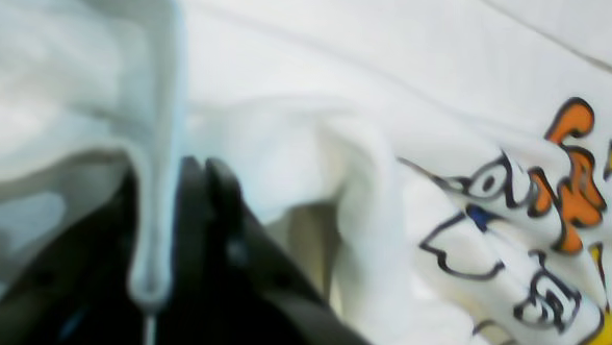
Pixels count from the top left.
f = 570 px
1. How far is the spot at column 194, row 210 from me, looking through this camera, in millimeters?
102 millimeters, roughly.
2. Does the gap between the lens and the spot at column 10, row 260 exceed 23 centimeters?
no
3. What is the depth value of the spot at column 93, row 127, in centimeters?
Roughly 11.2 centimeters.
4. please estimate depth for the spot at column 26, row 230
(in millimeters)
It's roughly 113 millimeters from the lens.
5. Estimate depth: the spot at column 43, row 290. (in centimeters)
The camera is 7.6 centimeters from the spot at column 43, row 290.
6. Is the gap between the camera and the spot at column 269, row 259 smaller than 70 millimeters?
no
